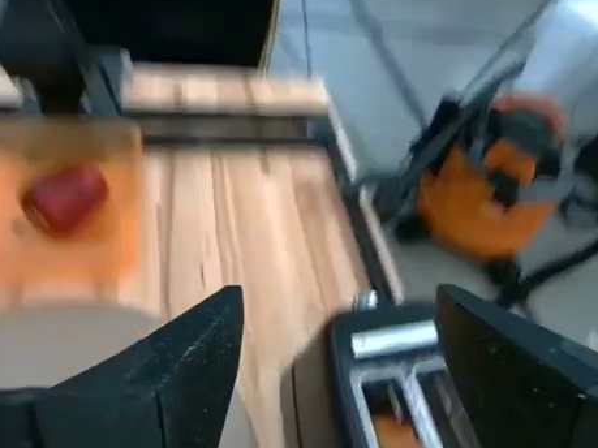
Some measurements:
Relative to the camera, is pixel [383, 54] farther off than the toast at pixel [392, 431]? yes
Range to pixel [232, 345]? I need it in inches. 3.7
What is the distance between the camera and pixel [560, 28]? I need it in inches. 80.3
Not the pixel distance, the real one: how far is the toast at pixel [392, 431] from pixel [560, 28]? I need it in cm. 240.6
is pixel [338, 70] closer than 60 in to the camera no
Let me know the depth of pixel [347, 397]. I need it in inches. 11.0
